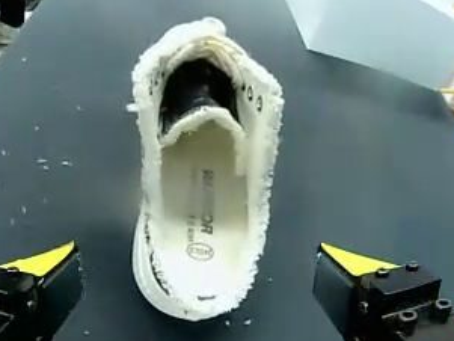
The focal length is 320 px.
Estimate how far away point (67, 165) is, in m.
0.23
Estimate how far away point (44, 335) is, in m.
0.07
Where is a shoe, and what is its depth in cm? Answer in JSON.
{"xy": [204, 159], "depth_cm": 23.4}
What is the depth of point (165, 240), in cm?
18.7
